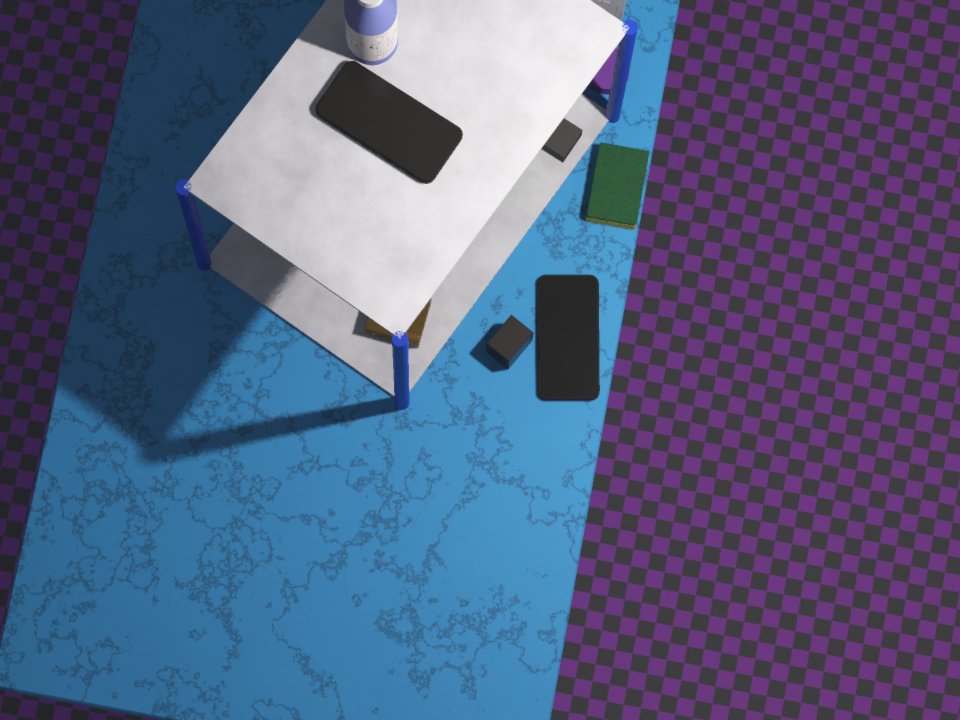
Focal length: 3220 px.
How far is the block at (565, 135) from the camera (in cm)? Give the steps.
Physical size ≈ 4.3 cm
Opposite edges: (552, 155), (573, 124)
Apparent size = √((573 − 552)² + (155 − 124)²) = 37 px
Distance from the camera = focal length × physical size / apparent size = 3220 × 4.3 / 37 = 374.2 cm
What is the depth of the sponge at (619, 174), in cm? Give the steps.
Physical size ≈ 9.4 cm
Opposite edges: (610, 225), (624, 147)
Apparent size = √((624 − 610)² + (225 − 147)²) = 79 px
Distance from the camera = focal length × physical size / apparent size = 3220 × 9.4 / 79 = 383.1 cm
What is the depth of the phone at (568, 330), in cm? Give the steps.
Physical size ≈ 14.5 cm
Opposite edges: (568, 275), (568, 400)
Apparent size = 400 − 275 = 125 px
Distance from the camera = focal length × physical size / apparent size = 3220 × 14.5 / 125 = 373.5 cm
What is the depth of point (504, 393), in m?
3.654
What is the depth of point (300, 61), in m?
3.397
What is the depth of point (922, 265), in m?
4.449
